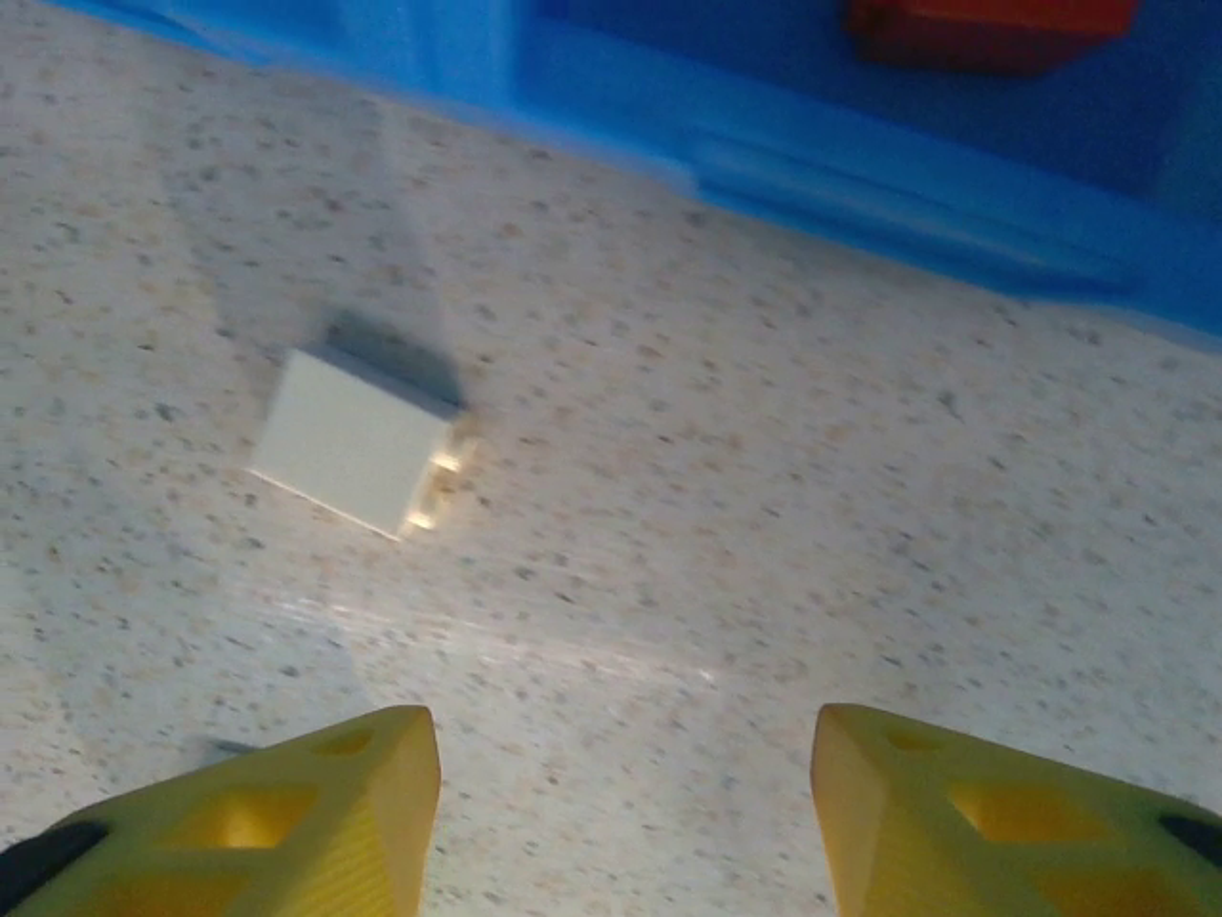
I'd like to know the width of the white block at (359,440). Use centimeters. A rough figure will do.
Best guess: 4 cm.
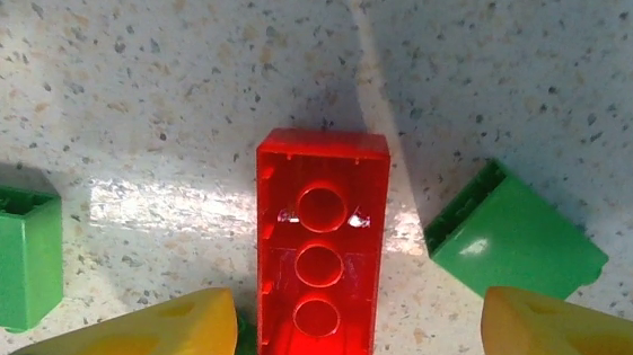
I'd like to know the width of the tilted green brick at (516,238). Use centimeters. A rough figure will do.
Best guess: 4 cm.
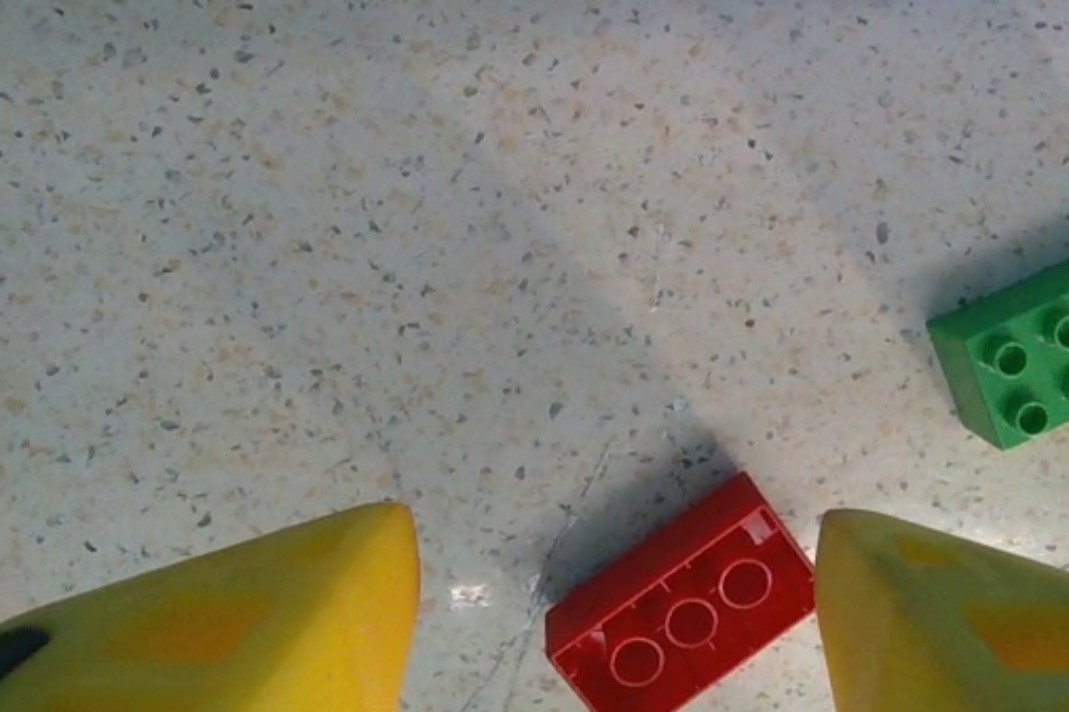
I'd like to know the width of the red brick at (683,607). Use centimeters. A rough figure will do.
Best guess: 4 cm.
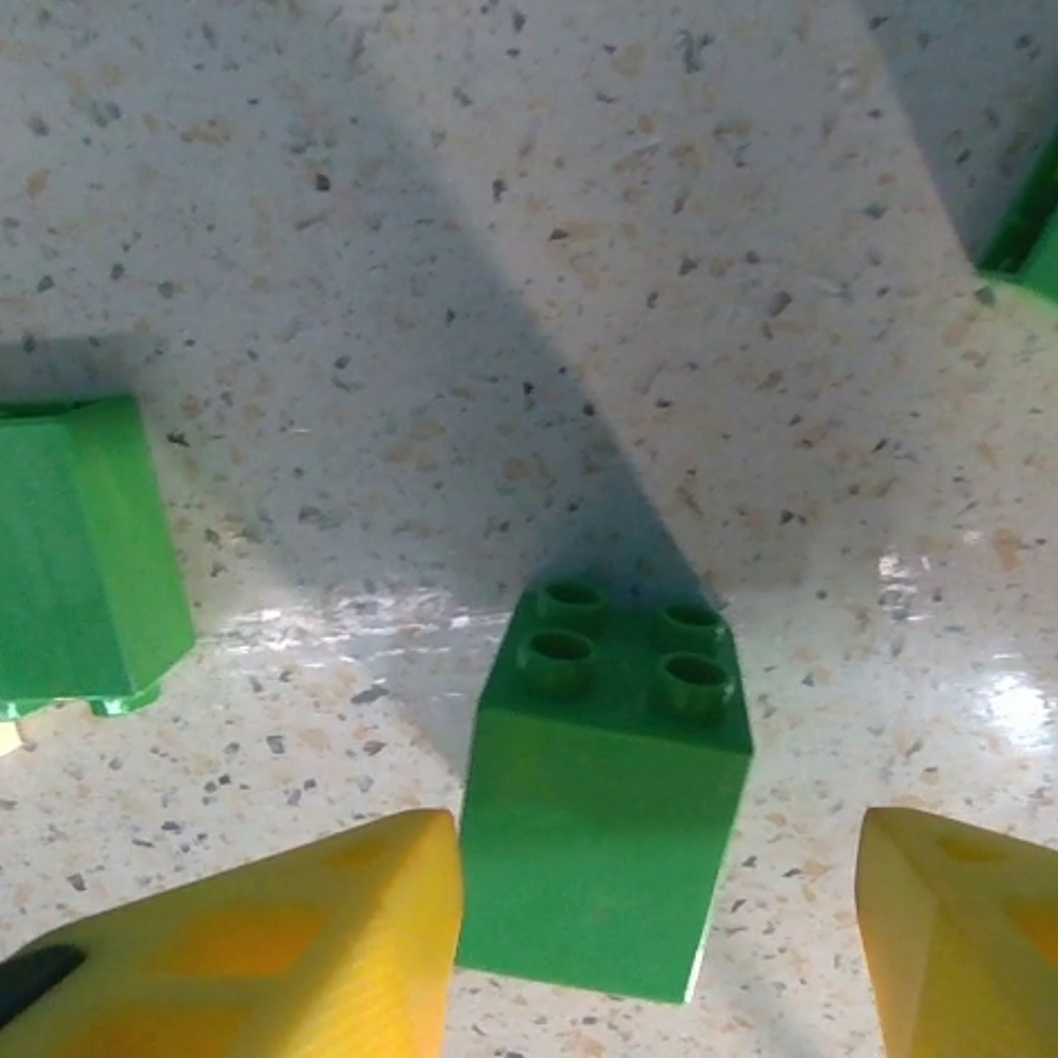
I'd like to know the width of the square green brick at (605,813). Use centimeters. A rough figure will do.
Best guess: 3 cm.
